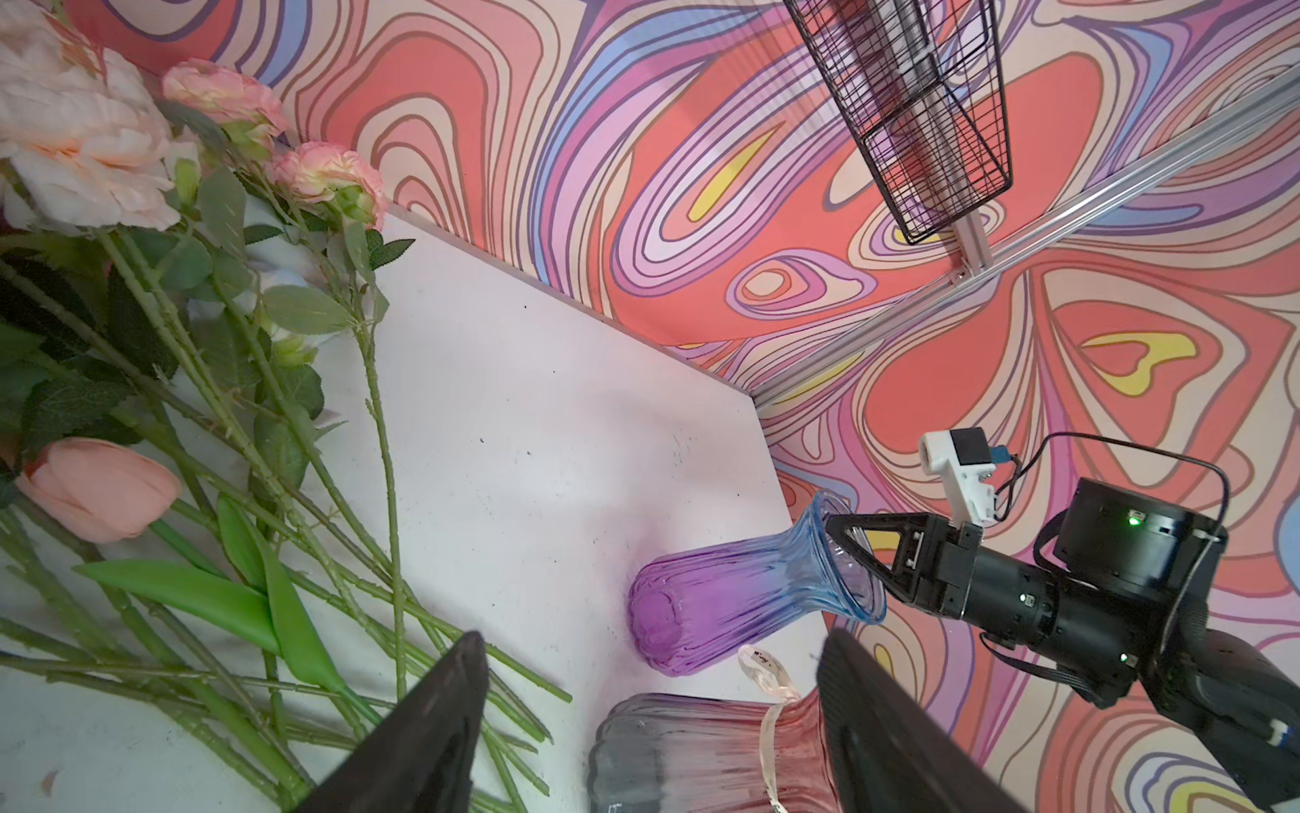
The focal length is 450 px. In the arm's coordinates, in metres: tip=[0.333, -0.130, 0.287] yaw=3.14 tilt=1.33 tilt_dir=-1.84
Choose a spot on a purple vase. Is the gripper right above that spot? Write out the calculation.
Purple vase: at (792, 571)
Spot straight below the gripper: (277, 774)
Error right in the image: about 0.289 m
Error up in the image: about 0.138 m
Image right, in the arm's axes = (cos(yaw), sin(yaw)) = (cos(3.14), sin(3.14)) = (-1.000, 0.002)
Image up, in the arm's axes = (-sin(yaw), cos(yaw)) = (-0.002, -1.000)
Move = error right * image right + error up * image up = 0.289 * (-1.000, 0.002) + 0.138 * (-0.002, -1.000) = (-0.289, -0.137) m
Target = tip + move = (0.333, -0.130) + (-0.289, -0.137) = (0.044, -0.267) m
Distance to move = sqrt((-0.289)^2 + (-0.137)^2) = 0.320 m
Lined up (within 0.02 m)? 0.320 >= 0.02, so no
